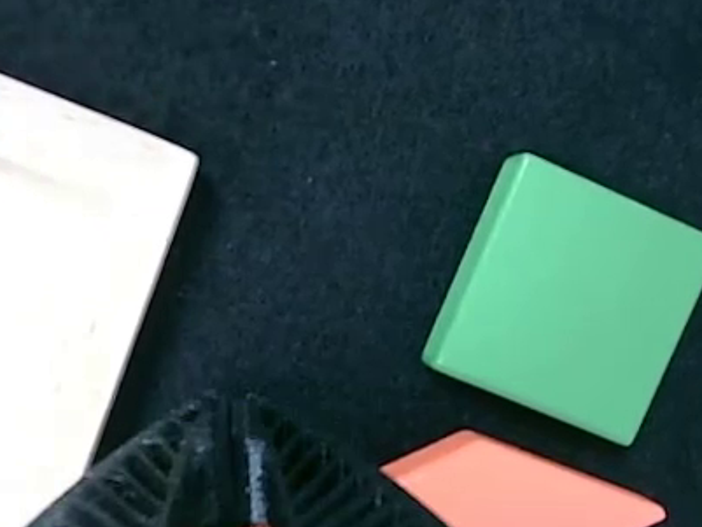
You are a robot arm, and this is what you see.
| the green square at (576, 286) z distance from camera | 0.12 m |
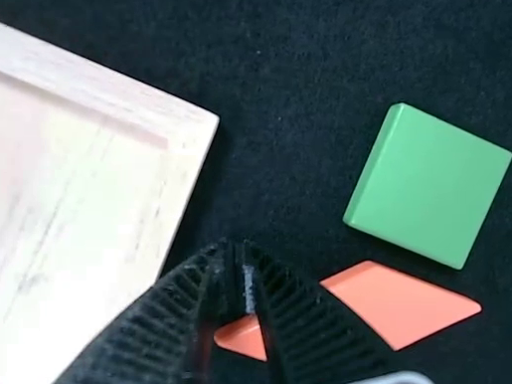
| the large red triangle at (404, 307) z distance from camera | 0.13 m |
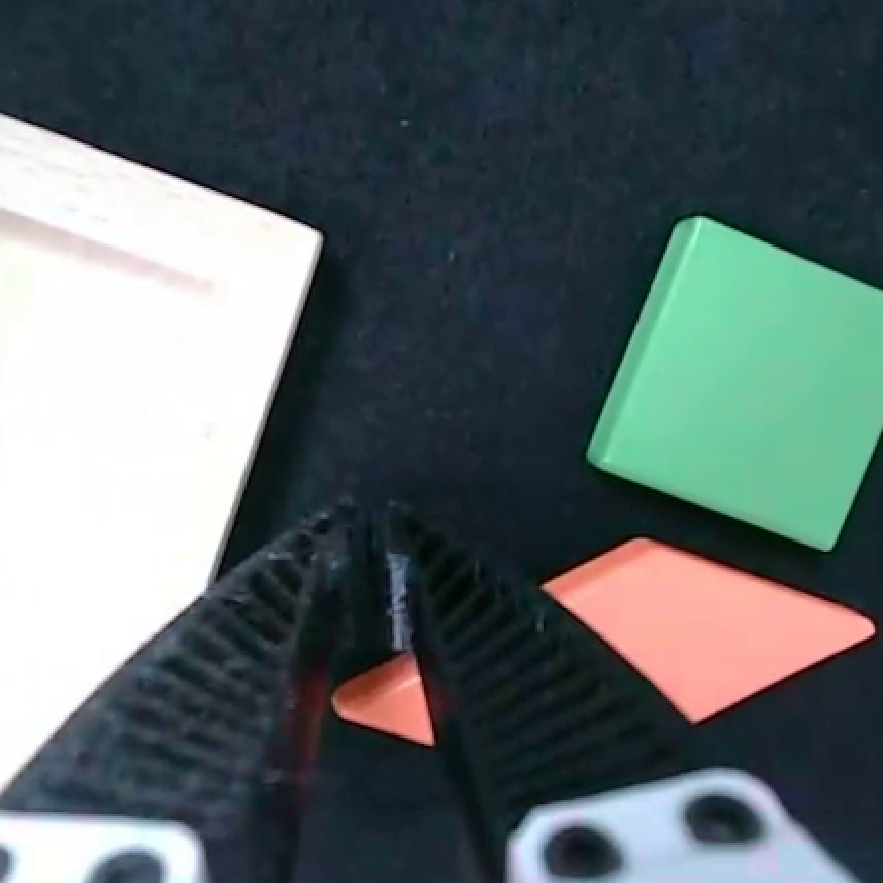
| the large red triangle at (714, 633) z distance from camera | 0.13 m |
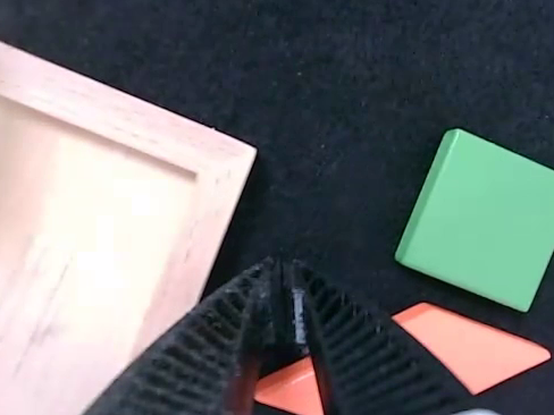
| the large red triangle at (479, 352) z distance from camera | 0.13 m |
